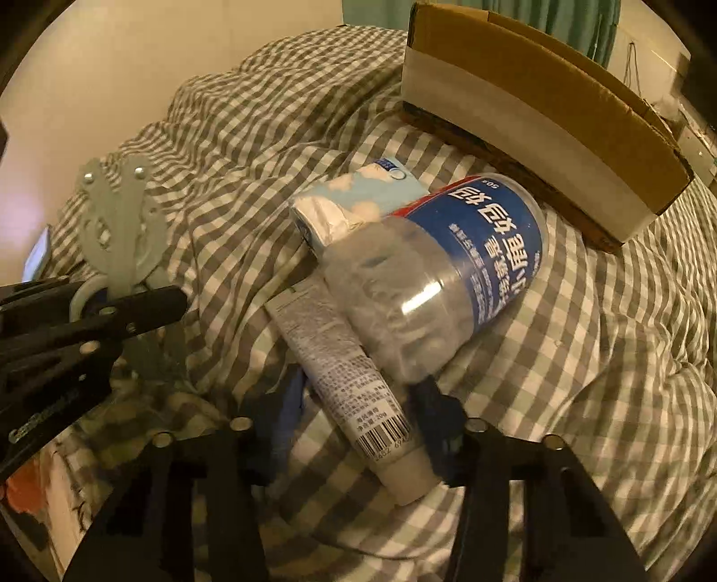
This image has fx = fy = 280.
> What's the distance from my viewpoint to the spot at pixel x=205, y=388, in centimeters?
14.6 cm.
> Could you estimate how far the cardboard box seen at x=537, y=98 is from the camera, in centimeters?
10.6 cm.
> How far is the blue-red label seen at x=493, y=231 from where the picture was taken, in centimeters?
8.9 cm.
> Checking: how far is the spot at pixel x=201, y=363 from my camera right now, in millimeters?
160 mm.
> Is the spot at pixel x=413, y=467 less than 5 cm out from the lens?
No.
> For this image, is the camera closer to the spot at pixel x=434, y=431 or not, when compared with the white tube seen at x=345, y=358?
Yes.
